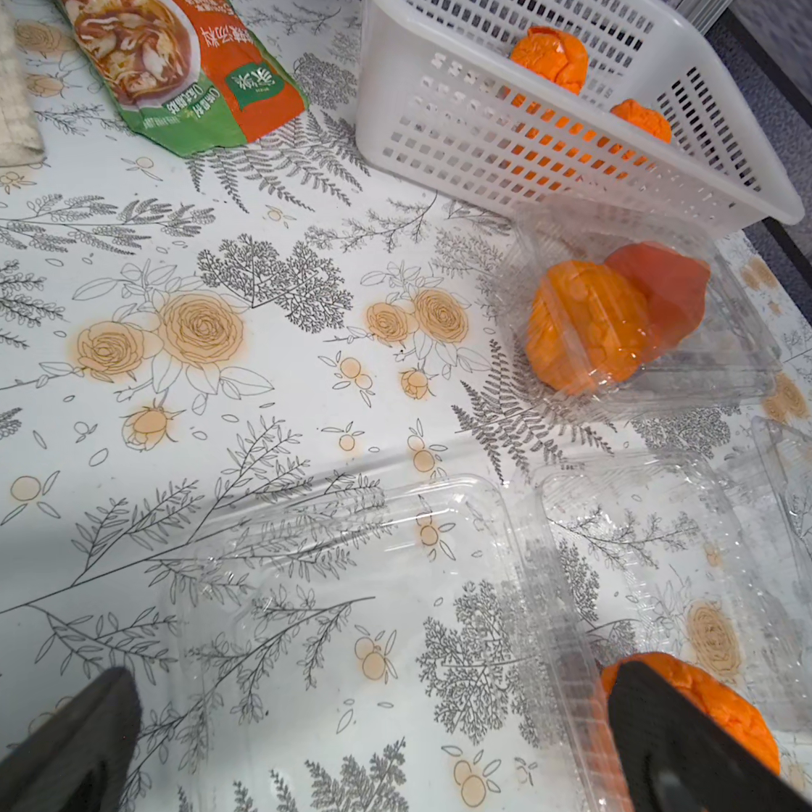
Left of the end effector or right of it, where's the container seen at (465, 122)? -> That's right.
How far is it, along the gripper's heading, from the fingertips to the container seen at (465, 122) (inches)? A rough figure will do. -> About 11 inches.
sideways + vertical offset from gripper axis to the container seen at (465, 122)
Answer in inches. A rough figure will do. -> The gripper should go 2 inches right and 4 inches up.
